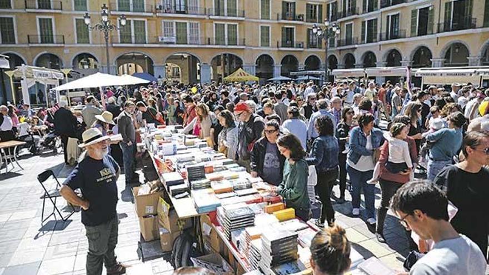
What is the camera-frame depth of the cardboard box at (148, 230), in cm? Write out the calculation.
Opposite edges: (148, 216), (148, 241)
Actual size across the view ~ 35.0 cm
Size in the image = 241 - 216 = 25 px
Focal length ~ 330 px
Depth = focal length * actual size / size in the image = 330 * 35.0 / 25 = 462.0 cm
